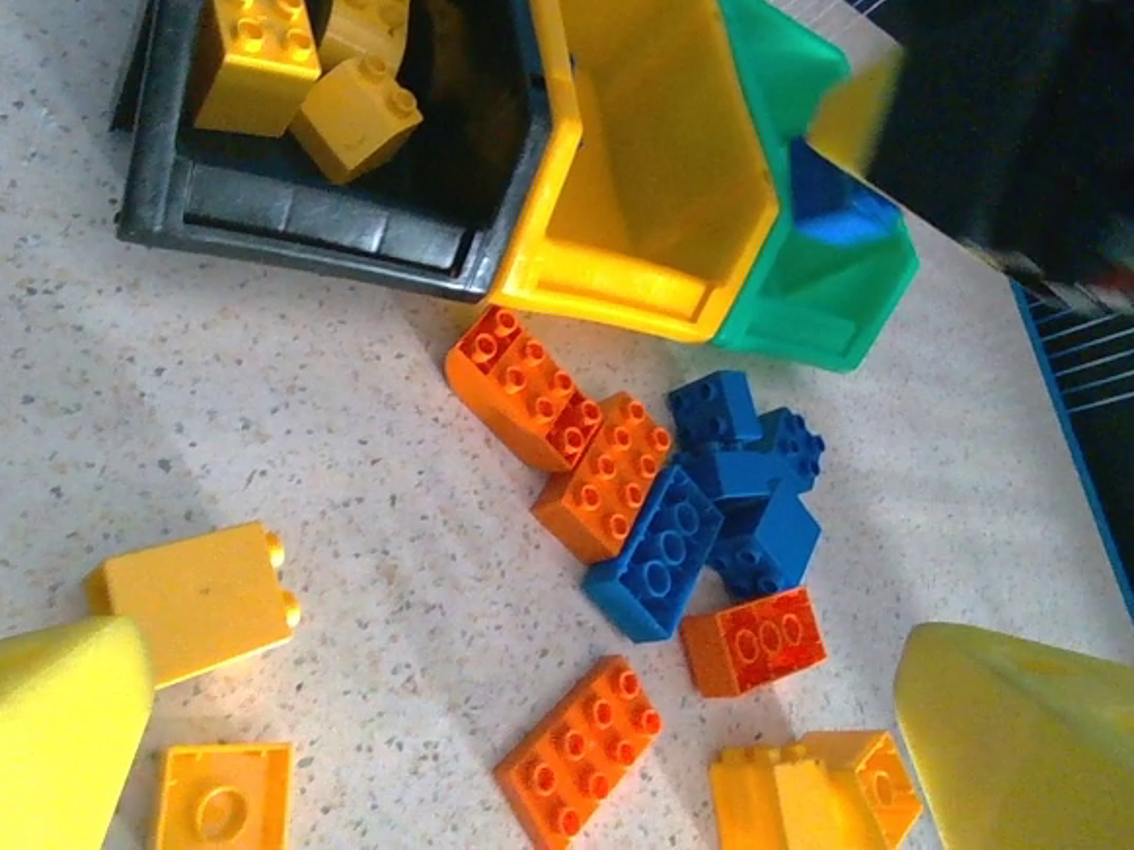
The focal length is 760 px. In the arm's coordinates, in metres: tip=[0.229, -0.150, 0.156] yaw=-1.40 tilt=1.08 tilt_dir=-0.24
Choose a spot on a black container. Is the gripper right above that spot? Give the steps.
Black container: at (425, 225)
Where the gripper would land: (189, 709)
Error right in the image ≈ 0.036 m
Error up in the image ≈ 0.147 m
Image right, in the arm's axes = (cos(yaw), sin(yaw)) = (cos(-1.40), sin(-1.40)) = (0.170, -0.985)
Image up, in the arm's axes = (-sin(yaw), cos(yaw)) = (0.985, 0.170)
Move = error right × image right + error up × image up = 0.036 × (0.170, -0.985) + 0.147 × (0.985, 0.170) = (0.151, -0.010) m
New position = tip + move = (0.229, -0.150) + (0.151, -0.010) = (0.380, -0.160) m
Length of the move = √(0.151² + (-0.010)²) = 0.151 m
Lined up (within 0.02 m)? 0.151 ≥ 0.02, so no
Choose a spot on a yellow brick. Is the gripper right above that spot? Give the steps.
Yellow brick: at (357, 117)
Where the gripper would land: (189, 709)
Error right in the image ≈ 0.012 m
Error up in the image ≈ 0.195 m
Image right, in the arm's axes = (cos(yaw), sin(yaw)) = (cos(-1.40), sin(-1.40)) = (0.170, -0.985)
Image up, in the arm's axes = (-sin(yaw), cos(yaw)) = (0.985, 0.170)
Move = error right × image right + error up × image up = 0.012 × (0.170, -0.985) + 0.195 × (0.985, 0.170) = (0.194, 0.021) m
New position = tip + move = (0.229, -0.150) + (0.194, 0.021) = (0.423, -0.129) m
Length of the move = √(0.194² + 0.021²) = 0.195 m
Lined up (within 0.02 m)? 0.195 ≥ 0.02, so no
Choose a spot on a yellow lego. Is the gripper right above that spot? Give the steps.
Yellow lego: at (205, 597)
Where the gripper would land: (189, 709)
Error right in the image ≈ -0.009 m (as if seen from straight overhead; perspective puts the point's pixel right of the landing spot)
Error up in the image ≈ 0.024 m
Image right, in the arm's axes = (cos(yaw), sin(yaw)) = (cos(-1.40), sin(-1.40)) = (0.170, -0.985)
Image up, in the arm's axes = (-sin(yaw), cos(yaw)) = (0.985, 0.170)
Move = error right × image right + error up × image up = -0.009 × (0.170, -0.985) + 0.024 × (0.985, 0.170) = (0.022, 0.013) m
New position = tip + move = (0.229, -0.150) + (0.022, 0.013) = (0.251, -0.137) m
Length of the move = √(0.022² + 0.013²) = 0.026 m
Lined up (within 0.02 m)? 0.026 ≥ 0.02, so no
